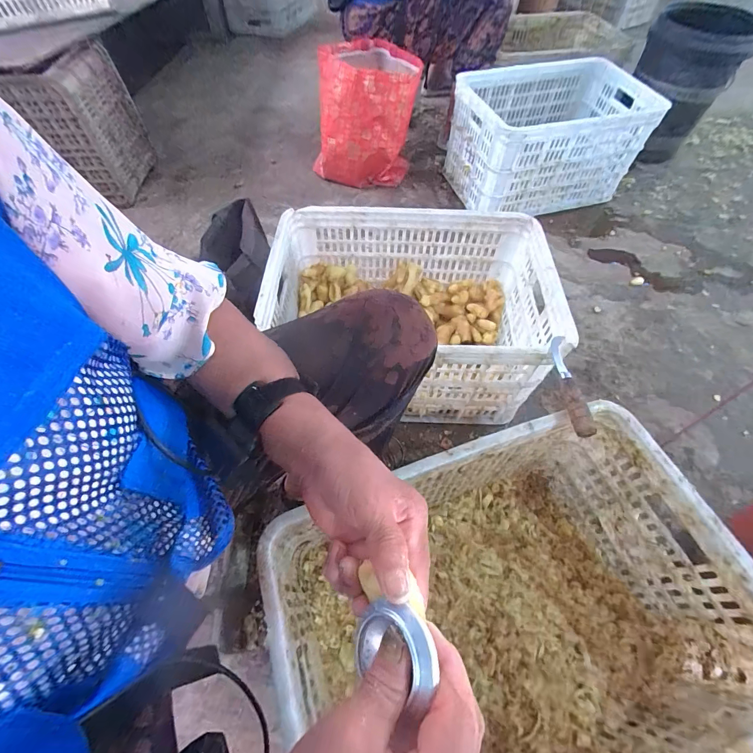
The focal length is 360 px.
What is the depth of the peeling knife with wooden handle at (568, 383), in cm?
52.9
